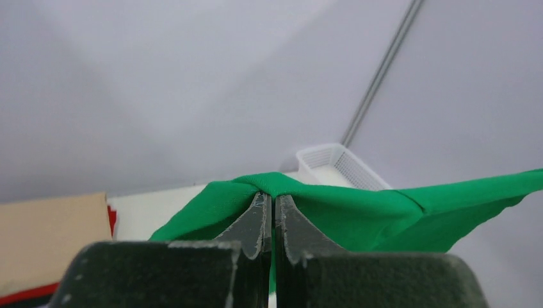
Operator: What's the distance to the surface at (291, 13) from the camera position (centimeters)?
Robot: Approximately 72.0 centimeters.
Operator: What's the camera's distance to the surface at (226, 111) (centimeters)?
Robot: The depth is 82.4 centimeters.
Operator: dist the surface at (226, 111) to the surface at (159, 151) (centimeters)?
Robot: Somewhere around 22.6 centimeters.
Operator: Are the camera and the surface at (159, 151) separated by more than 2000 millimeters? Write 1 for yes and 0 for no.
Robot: 0
